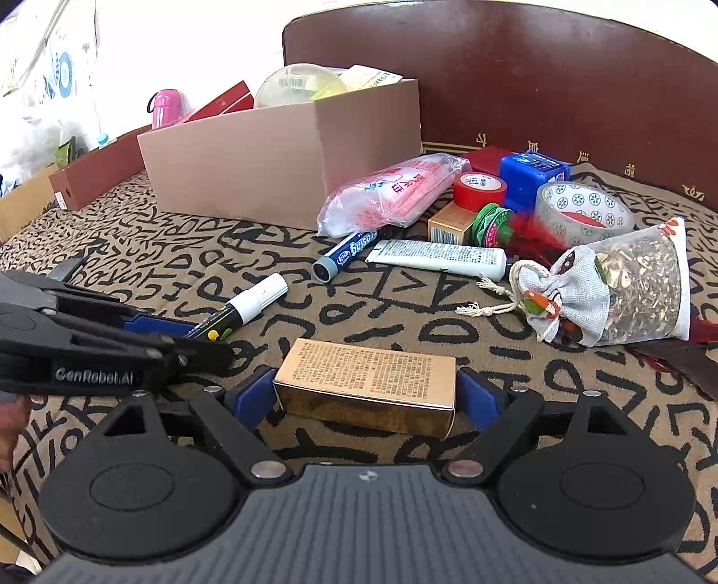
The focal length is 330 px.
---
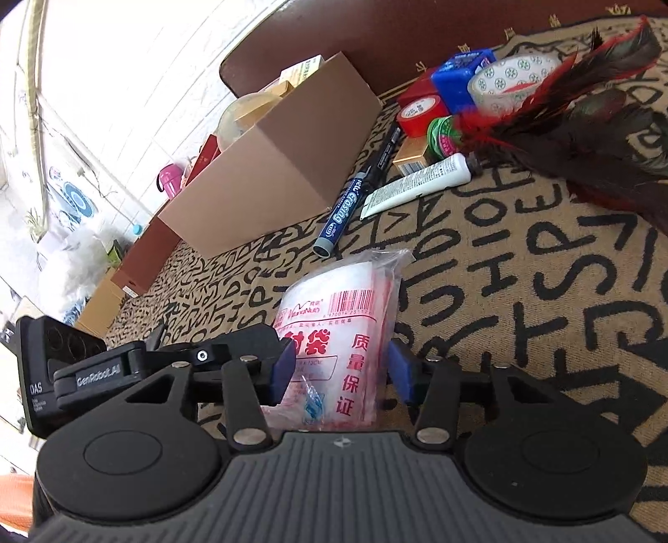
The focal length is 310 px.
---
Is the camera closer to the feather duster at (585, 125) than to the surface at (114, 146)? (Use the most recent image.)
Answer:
yep
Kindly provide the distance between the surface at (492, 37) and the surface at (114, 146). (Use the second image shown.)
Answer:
102.0 cm
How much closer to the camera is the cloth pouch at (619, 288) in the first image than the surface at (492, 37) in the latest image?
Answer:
16.7 cm
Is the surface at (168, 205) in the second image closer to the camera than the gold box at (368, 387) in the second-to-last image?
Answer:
nope
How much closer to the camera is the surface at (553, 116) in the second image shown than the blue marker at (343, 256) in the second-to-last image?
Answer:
9.1 cm
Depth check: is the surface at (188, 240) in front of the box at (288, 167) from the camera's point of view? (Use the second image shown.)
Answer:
nope
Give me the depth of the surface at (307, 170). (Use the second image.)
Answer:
30.2 cm
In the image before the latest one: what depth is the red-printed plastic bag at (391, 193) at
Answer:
23.9 cm
